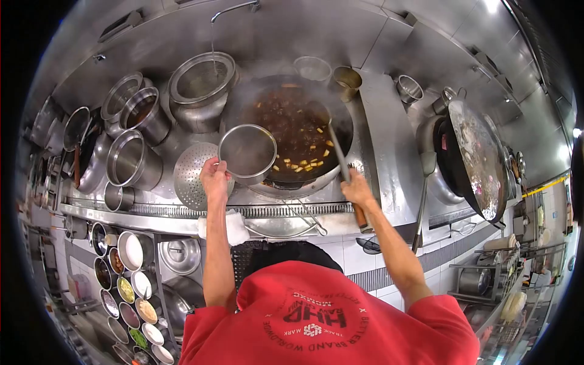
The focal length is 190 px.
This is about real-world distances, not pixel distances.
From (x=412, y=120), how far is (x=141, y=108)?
5.007 feet

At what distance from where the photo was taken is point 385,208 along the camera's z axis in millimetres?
734

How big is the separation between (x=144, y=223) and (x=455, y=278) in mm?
2848

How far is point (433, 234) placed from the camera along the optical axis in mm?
718

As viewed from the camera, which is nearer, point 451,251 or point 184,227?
point 184,227

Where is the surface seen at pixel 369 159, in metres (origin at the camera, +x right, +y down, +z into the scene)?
(0.315, -0.089, 0.817)

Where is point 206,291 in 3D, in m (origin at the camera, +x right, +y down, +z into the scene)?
(-0.209, 0.249, 0.320)

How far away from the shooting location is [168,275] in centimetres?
95.0

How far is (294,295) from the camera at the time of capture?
271 millimetres

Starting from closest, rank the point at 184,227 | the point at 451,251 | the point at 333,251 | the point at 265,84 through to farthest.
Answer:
the point at 184,227
the point at 265,84
the point at 333,251
the point at 451,251

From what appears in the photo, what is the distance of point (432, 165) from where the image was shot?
0.767 metres

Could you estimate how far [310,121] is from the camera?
691 mm

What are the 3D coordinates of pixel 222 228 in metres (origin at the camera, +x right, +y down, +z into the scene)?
(-0.179, 0.112, 0.390)

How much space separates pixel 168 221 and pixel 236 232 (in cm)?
30.6

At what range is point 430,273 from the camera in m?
1.449

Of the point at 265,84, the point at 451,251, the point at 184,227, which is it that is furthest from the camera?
the point at 451,251

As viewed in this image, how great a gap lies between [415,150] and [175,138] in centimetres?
120.0

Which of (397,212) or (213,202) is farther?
(397,212)

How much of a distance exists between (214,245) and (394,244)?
1.320 feet

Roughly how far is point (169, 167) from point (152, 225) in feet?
0.952

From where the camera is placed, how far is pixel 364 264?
1.411 metres

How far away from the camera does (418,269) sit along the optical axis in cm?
31.8
